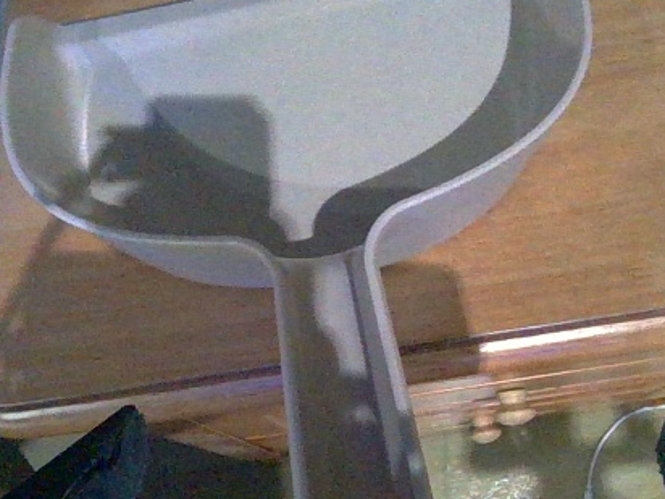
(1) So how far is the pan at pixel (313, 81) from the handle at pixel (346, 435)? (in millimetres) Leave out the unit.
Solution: 176
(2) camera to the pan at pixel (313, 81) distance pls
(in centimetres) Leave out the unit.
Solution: 29.0
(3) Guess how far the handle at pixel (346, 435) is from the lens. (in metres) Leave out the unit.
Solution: 0.163
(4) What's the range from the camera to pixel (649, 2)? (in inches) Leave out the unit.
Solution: 11.5
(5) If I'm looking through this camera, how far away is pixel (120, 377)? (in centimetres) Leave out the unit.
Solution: 24.7
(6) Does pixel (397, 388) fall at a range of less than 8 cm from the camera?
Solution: no
